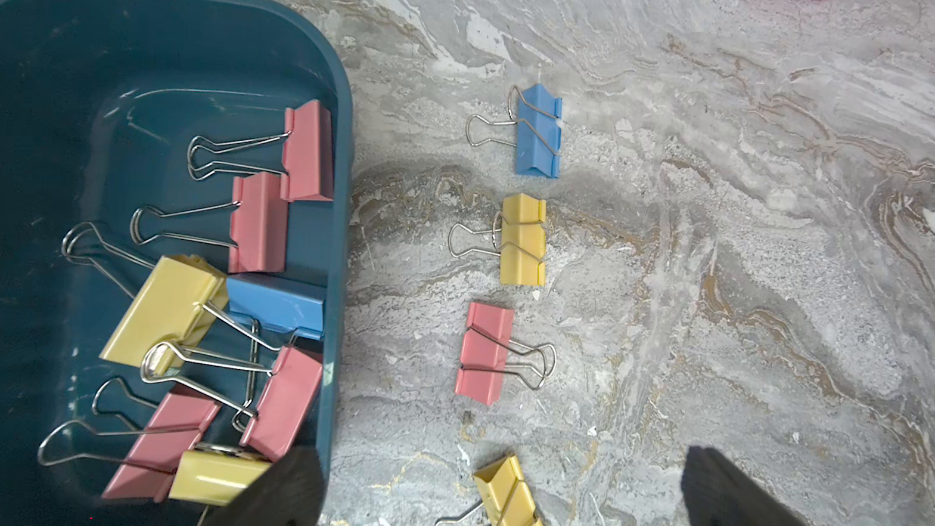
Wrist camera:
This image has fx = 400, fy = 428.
If crop_x is updated from the yellow binder clip at 506,503's center x to the blue clip at 284,303's center x, does the crop move toward the left or right?

left

In pixel coordinates with the origin at the top-left and y increasing downward, which has the larger y value: the blue clip at 284,303 or the yellow binder clip at 506,503?

the yellow binder clip

Camera's-eye view: which sideways move, right or left, would risk hitting the pink clip at 308,149?

left

If the yellow binder clip at 506,503 drifted to the left in the image, would it gain clearance from the blue clip at 284,303?

no

Suppose the wrist-camera picture is spun 180 degrees. Of the blue clip at 284,303 or the pink clip at 308,149, which ends up closer to the image's bottom?

the pink clip

